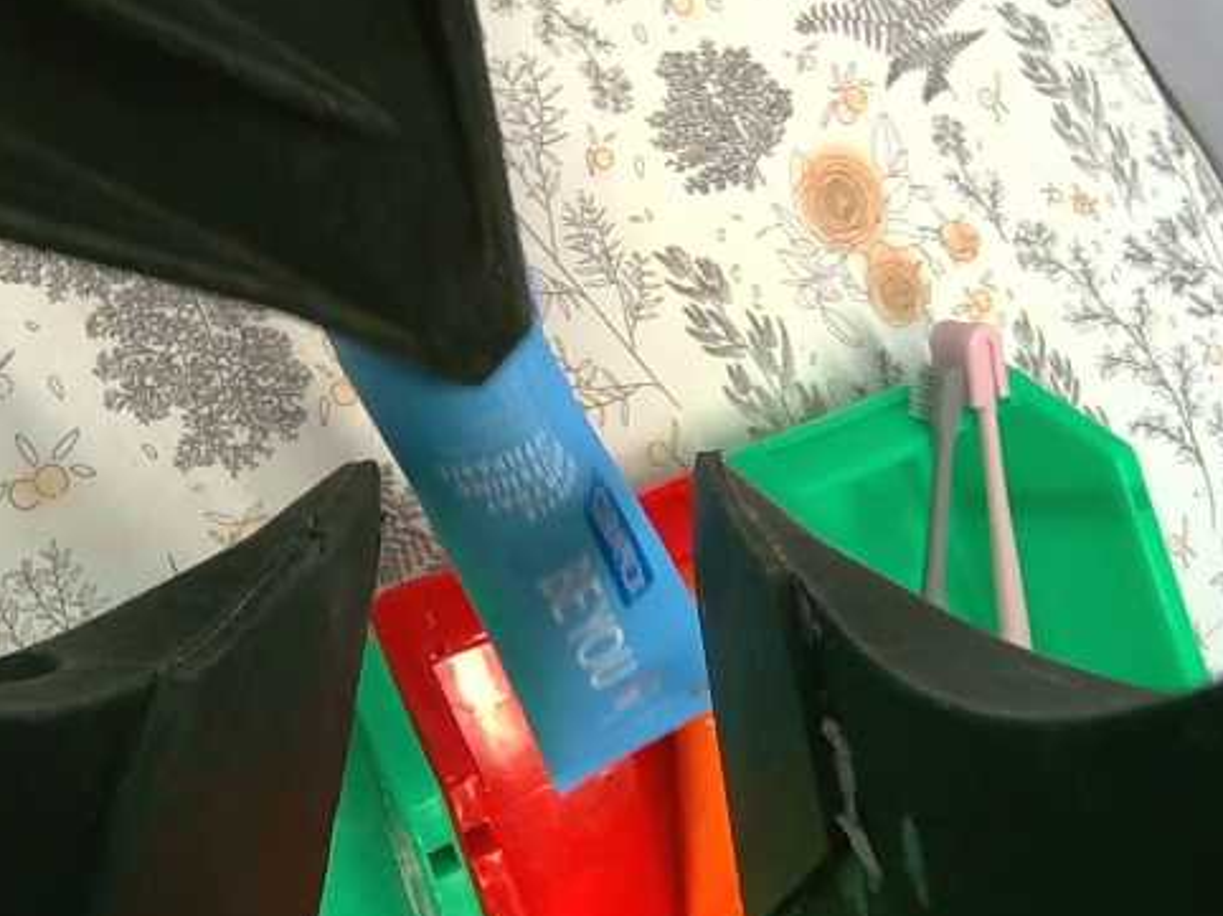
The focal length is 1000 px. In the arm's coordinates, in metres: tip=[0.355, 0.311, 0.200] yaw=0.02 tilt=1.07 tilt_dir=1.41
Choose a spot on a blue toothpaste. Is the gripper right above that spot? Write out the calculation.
Blue toothpaste: pixel (569, 574)
Going straight down, the gripper lands at: (534, 484)
Offset right in the picture ≈ 0.009 m
Offset up in the picture ≈ -0.014 m
Picture right, in the arm's axes = (cos(yaw), sin(yaw)) = (cos(0.02), sin(0.02)) = (1.000, 0.020)
Picture up, in the arm's axes = (-sin(yaw), cos(yaw)) = (-0.020, 1.000)
Move = offset right · picture right + offset up · picture up = 0.009 · (1.000, 0.020) + (-0.014) · (-0.020, 1.000) = (0.009, -0.014) m
Goal = tip + move = (0.355, 0.311) + (0.009, -0.014) = (0.364, 0.297) m
Distance to move = √(0.009² + (-0.014)²) = 0.017 m
Lined up (within 0.02 m)? 0.017 < 0.02, so yes
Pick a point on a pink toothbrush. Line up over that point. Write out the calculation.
Pink toothbrush: pixel (962, 346)
Going straight down, the gripper lands at: (534, 484)
Offset right in the picture ≈ 0.188 m
Offset up in the picture ≈ 0.052 m
Picture right, in the arm's axes = (cos(yaw), sin(yaw)) = (cos(0.02), sin(0.02)) = (1.000, 0.020)
Picture up, in the arm's axes = (-sin(yaw), cos(yaw)) = (-0.020, 1.000)
Move = offset right · picture right + offset up · picture up = 0.188 · (1.000, 0.020) + 0.052 · (-0.020, 1.000) = (0.187, 0.056) m
Goal = tip + move = (0.355, 0.311) + (0.187, 0.056) = (0.542, 0.367) m
Distance to move = √(0.187² + 0.056²) = 0.195 m
Already lined up (within 0.02 m)? 0.195 ≥ 0.02, so no
